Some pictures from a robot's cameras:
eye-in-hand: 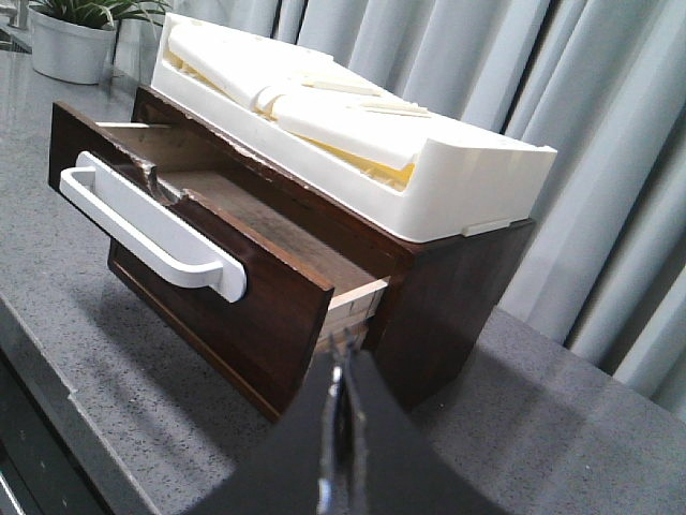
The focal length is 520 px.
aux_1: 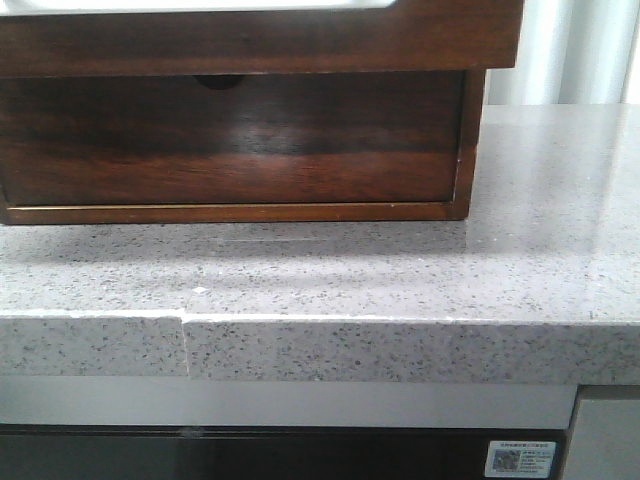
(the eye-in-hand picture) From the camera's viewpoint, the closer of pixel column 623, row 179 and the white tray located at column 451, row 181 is the white tray located at column 451, row 181.
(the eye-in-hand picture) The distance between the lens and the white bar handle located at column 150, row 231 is 15 inches.
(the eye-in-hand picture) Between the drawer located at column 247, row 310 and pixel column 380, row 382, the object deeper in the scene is the drawer located at column 247, row 310.
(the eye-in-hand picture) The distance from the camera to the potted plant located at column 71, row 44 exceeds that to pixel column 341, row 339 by 32 inches.
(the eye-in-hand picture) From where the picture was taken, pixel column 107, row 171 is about 16 inches away.
